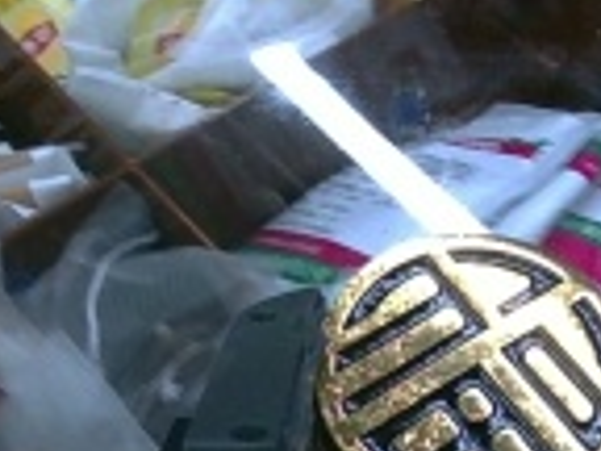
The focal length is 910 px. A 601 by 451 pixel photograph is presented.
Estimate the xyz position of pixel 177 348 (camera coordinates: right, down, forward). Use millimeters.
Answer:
(-21, 21, 157)

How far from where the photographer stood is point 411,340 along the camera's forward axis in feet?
0.287

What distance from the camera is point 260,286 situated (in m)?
0.165

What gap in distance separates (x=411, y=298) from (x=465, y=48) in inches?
6.31

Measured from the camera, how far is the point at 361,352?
0.088m

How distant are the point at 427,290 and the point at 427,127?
141 millimetres

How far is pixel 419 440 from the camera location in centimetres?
8.1

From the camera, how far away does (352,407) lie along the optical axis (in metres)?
0.084

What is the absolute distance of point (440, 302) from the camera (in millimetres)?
89

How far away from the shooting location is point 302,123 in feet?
0.692

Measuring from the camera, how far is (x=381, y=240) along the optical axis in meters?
0.185

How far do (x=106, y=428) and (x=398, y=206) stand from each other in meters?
0.079

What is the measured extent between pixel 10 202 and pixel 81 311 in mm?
33

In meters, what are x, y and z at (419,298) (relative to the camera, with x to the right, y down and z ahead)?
(0.012, 0.007, 0.090)

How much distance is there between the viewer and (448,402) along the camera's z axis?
8.3 centimetres

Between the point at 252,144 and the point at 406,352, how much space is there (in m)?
0.123

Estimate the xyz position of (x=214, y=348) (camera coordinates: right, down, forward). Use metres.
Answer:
(-0.014, 0.021, 0.157)

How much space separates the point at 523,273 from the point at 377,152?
13.2cm
